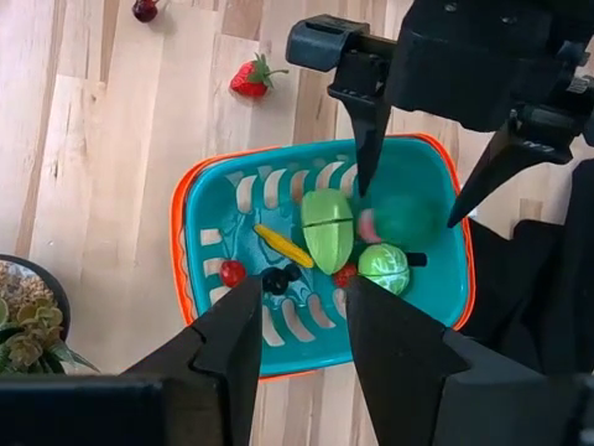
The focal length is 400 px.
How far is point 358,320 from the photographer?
0.10 m

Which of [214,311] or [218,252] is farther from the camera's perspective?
[218,252]

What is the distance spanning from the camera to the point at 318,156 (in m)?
0.31

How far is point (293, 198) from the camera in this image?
395 mm

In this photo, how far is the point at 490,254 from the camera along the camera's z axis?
0.44 metres

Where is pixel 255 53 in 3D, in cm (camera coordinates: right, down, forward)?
(-4.2, -16.8, 39.7)

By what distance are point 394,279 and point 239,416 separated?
322mm

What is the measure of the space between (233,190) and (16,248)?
0.19 metres

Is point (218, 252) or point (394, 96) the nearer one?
point (394, 96)

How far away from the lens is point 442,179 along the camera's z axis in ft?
1.12

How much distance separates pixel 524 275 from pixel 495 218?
0.224 ft

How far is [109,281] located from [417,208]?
0.29m

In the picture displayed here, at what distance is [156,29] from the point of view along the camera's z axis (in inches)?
14.67

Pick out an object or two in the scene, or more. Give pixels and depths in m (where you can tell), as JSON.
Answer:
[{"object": "strawberry", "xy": [254, 77], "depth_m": 0.365}, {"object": "dark cherry", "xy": [145, 11]}, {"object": "teal tupperware basket", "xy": [182, 236], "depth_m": 0.289}]

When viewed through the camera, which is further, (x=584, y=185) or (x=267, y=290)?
(x=584, y=185)

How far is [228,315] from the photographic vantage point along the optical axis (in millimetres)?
78

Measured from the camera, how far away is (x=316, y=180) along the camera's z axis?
394 millimetres

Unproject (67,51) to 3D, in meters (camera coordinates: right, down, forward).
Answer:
(-0.208, -0.155, 0.350)
